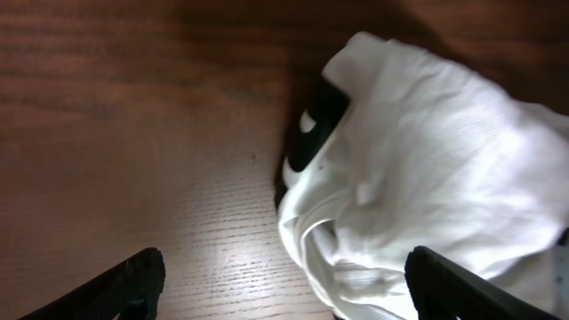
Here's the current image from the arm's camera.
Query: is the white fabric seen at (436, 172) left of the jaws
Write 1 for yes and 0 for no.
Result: 0
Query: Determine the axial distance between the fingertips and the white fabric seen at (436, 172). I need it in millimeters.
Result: 33 millimeters
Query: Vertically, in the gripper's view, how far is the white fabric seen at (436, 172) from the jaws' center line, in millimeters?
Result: up: 16 millimeters
